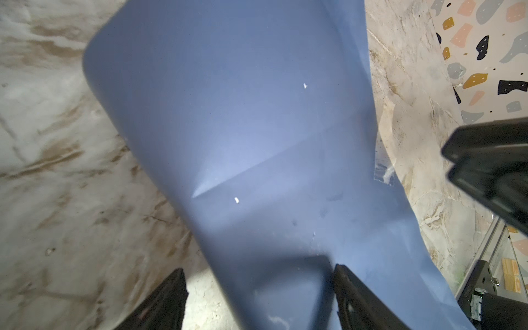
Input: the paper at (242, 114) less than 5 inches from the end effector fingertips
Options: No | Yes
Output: Yes
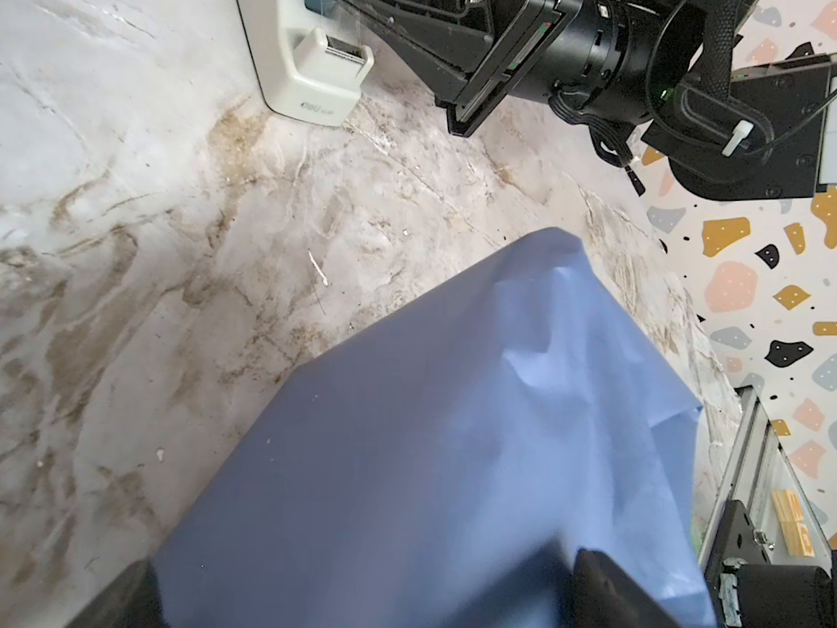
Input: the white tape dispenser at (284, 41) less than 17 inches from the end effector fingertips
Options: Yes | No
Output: Yes
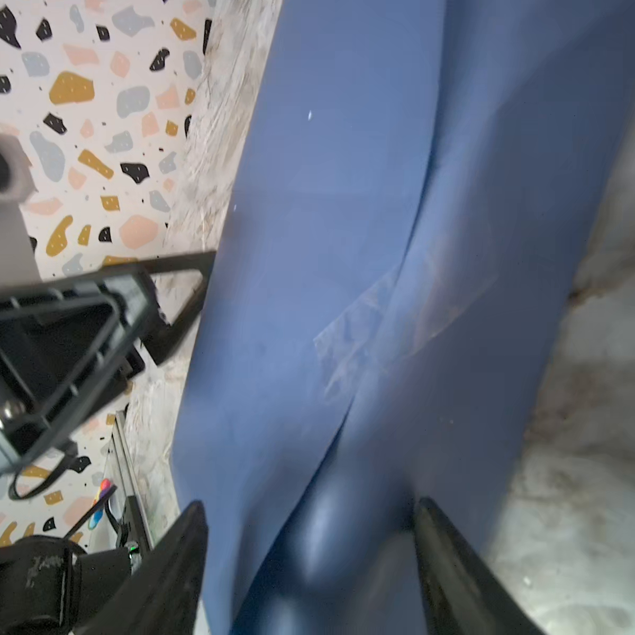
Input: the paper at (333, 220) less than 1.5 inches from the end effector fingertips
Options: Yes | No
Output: No
